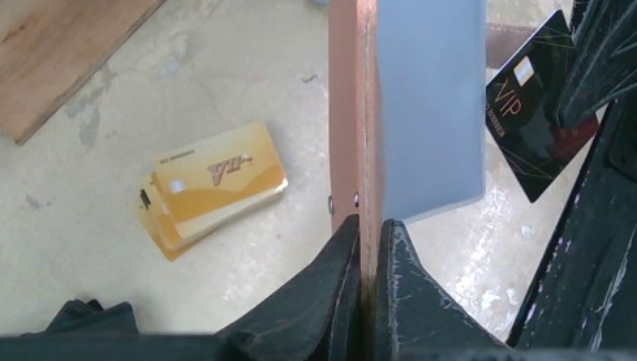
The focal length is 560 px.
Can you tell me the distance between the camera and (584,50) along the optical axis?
223 mm

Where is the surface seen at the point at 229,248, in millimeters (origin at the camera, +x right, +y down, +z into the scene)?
(-66, 51, 452)

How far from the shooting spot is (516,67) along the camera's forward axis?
0.689ft

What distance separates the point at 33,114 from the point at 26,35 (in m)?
0.06

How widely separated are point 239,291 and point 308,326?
376 millimetres

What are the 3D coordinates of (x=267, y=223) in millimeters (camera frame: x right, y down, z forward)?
(-38, 33, 458)

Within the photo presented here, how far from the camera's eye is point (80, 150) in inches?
18.00

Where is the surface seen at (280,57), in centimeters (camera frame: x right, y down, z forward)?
(-3.1, -10.7, 49.0)

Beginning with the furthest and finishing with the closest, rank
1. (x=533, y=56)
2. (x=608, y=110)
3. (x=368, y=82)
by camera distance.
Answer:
1. (x=608, y=110)
2. (x=533, y=56)
3. (x=368, y=82)

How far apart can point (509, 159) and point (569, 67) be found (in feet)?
0.16

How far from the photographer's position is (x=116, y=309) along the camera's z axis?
0.41m

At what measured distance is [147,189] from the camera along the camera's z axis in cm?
42.7

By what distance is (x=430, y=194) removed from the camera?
0.19 m

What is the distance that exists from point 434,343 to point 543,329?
43.3 cm

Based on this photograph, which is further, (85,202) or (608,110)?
(608,110)

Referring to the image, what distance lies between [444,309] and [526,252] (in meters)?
0.42

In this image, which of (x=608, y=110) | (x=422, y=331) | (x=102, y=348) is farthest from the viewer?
(x=608, y=110)

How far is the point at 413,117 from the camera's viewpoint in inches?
6.71

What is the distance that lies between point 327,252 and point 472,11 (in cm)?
9.4

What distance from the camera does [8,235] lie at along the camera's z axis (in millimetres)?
440

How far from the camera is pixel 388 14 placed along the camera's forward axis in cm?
15.2

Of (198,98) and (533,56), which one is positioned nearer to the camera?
(533,56)

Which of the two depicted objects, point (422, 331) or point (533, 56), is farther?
point (533, 56)
